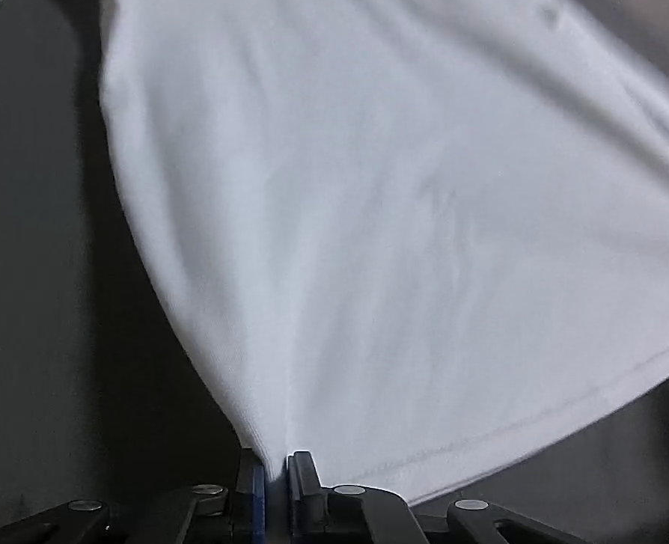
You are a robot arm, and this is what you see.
I'd like the distance from the camera to the white shirt at pixel (x=351, y=148). Answer: about 0.243 metres
Any idea how far point (x=483, y=527) is from the white shirt at pixel (x=351, y=148)? Answer: about 0.185 metres
Quick one: depth of point (x=164, y=433)? Answer: about 0.209 metres
Distance of point (x=22, y=129) relative to point (x=599, y=406)? Answer: about 0.298 metres
Guess how far point (x=599, y=406) is from the lens. Answer: about 0.217 metres
Point (x=376, y=318) and point (x=22, y=129): which of them is farther from the lens? Answer: point (x=22, y=129)
depth check: point (x=570, y=290) beyond point (x=159, y=182)? Answer: yes
Now find how far point (x=570, y=290) is from point (x=159, y=182). Answer: about 0.182 metres
